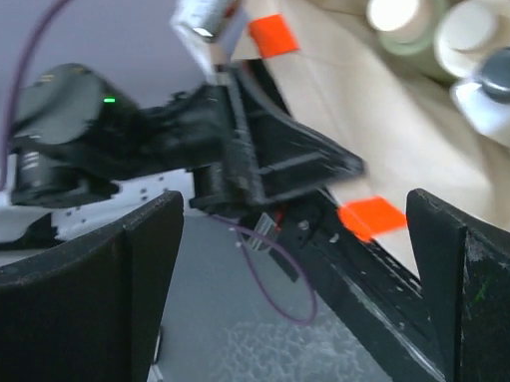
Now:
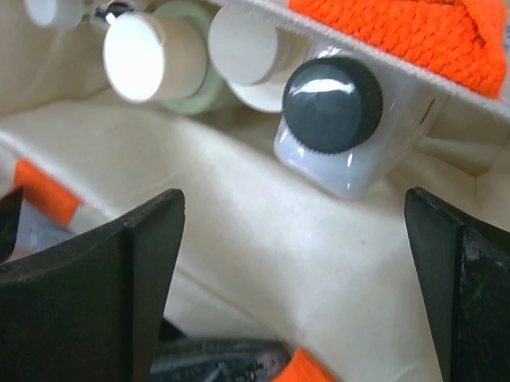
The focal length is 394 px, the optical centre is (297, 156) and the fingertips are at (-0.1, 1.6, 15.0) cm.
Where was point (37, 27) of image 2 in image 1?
out of view
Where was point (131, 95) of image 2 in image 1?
[377, 24]
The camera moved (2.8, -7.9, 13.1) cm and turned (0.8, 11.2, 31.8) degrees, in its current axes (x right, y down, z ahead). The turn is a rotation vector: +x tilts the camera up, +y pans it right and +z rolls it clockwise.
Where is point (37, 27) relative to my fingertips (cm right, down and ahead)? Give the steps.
Same point in image 1: out of view, so can't triangulate
Depth ≈ 24.6 cm
Right of the camera ≈ -16.5 cm
Down from the camera ≈ -8.2 cm
Offset = (right, down, depth) - fingertips = (-16.5, -8.2, 24.6) - (-0.1, 1.6, 15.0) = (-16.4, -9.8, 9.6) cm
Between the fingers? no
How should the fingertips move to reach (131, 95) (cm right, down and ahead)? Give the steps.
Same point in image 1: (377, 24)
Lens distortion: small
Corrected for the turn = (377, 24) rotated by (-0.8, -11.2, -31.8) degrees = (224, 29)
Disparity in x = 224 - 131 = 93 px
Pixels from centre = 224 - 297 = -73 px
Depth = (focal length * move right - pixels from centre * move ahead) / disparity = (394 * 2.8 - (-73) * 13.1) / 93 = (1103.2 - (-956.3)) / 93 = 2059.5 / 93 = 22.1 cm
Right of the camera = (x - centre x) * depth / focal length = (131 - 297) * 22.1 / 394 = -9.3 cm
Down from the camera = (y - centre y) * depth / focal length = (95 - 156) * 22.1 / 394 = -3.4 cm
Offset = (right, down, depth) - fingertips = (-9.3, -3.4, 22.1) - (-0.1, 1.6, 15.0) = (-9.2, -5.0, 7.1) cm
Between the fingers? no
